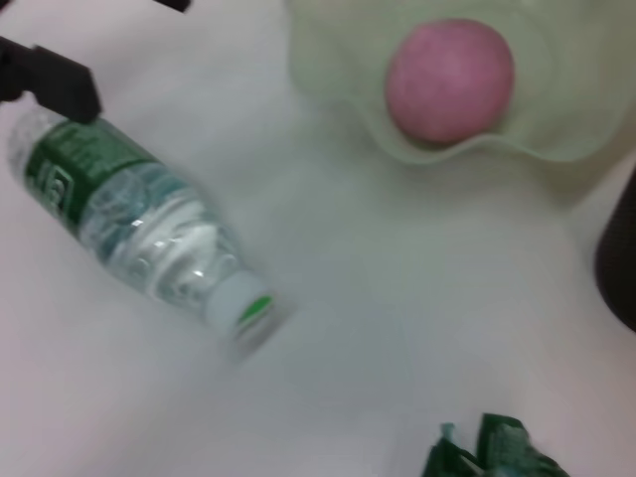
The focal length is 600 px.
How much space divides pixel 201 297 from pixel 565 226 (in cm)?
18.0

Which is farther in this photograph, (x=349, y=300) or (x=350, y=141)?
(x=350, y=141)

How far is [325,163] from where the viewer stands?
344mm

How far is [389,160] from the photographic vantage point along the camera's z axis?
33.7 centimetres

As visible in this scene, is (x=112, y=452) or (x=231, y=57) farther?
(x=231, y=57)

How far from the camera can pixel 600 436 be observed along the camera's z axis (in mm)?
253

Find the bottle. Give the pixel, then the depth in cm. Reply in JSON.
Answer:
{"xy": [130, 213], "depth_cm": 28.6}

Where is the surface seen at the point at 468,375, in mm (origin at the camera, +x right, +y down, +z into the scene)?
(65, 61, 274)

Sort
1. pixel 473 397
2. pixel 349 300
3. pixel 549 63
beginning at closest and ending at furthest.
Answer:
pixel 473 397 → pixel 349 300 → pixel 549 63

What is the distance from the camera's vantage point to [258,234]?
32.9 cm

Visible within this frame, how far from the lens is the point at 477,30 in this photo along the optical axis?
0.295m

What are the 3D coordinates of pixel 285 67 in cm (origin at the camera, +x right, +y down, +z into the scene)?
(-2.5, -11.1, 38.7)

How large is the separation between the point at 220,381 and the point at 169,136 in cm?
16.2

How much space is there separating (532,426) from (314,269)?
0.413ft

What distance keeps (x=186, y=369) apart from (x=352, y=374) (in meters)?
0.083

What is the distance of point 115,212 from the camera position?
0.941 ft

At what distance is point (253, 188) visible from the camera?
34.5 cm

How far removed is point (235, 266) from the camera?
0.279m

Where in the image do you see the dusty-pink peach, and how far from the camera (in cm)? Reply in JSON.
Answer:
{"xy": [449, 78], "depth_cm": 28.8}
